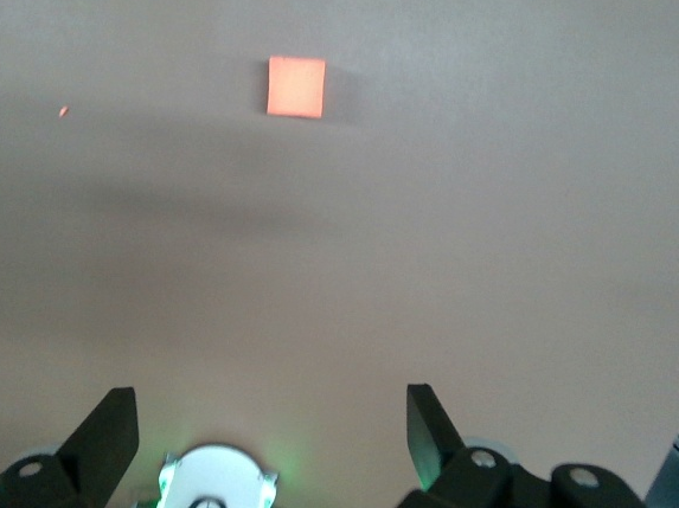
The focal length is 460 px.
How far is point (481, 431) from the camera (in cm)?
69.3
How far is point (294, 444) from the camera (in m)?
0.71
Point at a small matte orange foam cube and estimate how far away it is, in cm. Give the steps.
Location: (295, 78)
Endpoints: (293, 115), (297, 58)
Apparent size = sqrt((297 - 293)^2 + (115 - 58)^2) = 57 px
Actual size: about 6.5 cm
Distance from the camera = focal length * actual size / apparent size = 460 * 6.5 / 57 = 52.5 cm
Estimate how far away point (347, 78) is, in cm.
55.2
